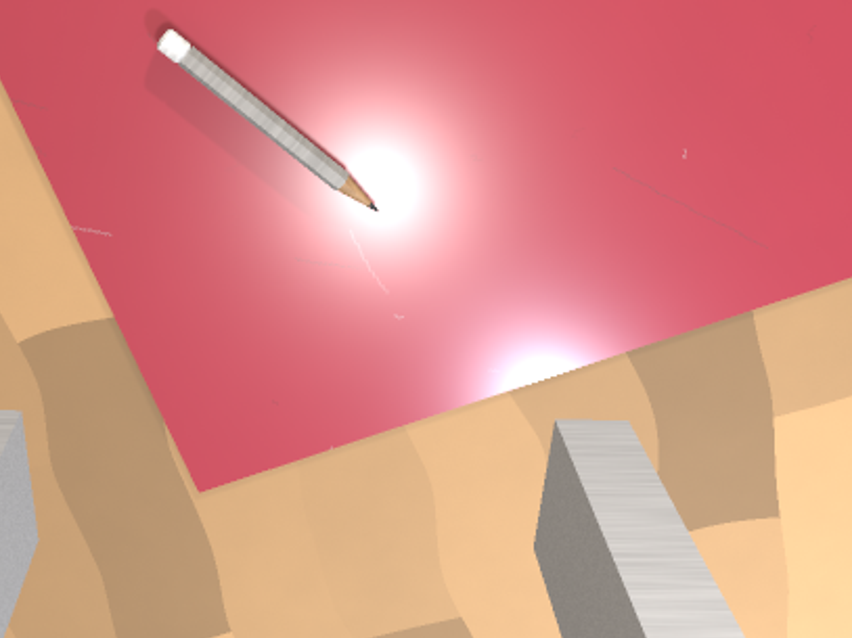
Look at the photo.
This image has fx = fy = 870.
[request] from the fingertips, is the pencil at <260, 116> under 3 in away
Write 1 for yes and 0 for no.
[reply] 0
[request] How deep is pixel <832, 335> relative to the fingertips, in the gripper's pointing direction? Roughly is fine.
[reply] Approximately 17 cm
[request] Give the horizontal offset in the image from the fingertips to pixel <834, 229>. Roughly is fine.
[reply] 18 cm right
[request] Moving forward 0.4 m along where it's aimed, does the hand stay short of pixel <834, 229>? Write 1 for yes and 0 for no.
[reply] 0
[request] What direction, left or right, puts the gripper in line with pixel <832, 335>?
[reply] Right
